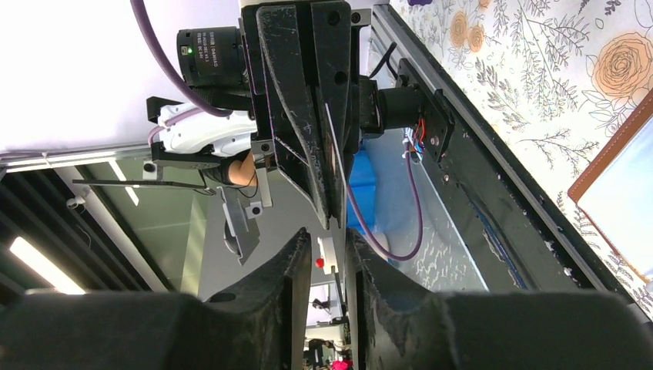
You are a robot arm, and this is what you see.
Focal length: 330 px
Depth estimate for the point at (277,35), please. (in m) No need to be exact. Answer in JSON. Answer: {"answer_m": 0.18}
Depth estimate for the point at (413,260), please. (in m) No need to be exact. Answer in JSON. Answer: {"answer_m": 0.65}
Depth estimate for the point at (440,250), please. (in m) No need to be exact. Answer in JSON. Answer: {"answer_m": 0.52}
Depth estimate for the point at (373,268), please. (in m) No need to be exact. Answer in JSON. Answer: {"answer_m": 0.09}
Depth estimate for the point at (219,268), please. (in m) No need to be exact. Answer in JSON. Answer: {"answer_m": 2.72}
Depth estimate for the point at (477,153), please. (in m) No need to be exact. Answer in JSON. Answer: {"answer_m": 0.39}
